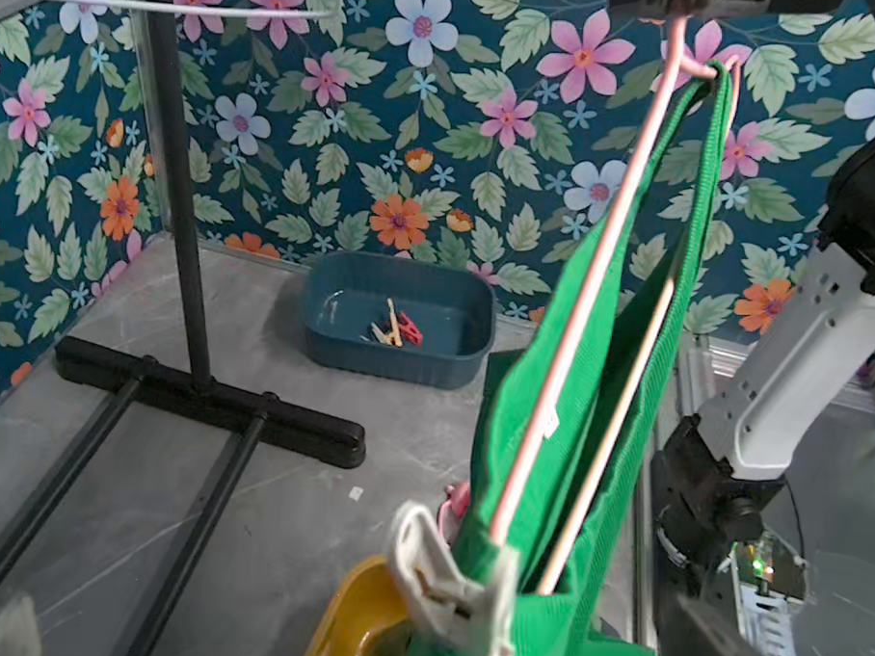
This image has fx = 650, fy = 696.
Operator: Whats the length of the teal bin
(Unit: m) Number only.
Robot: 0.260
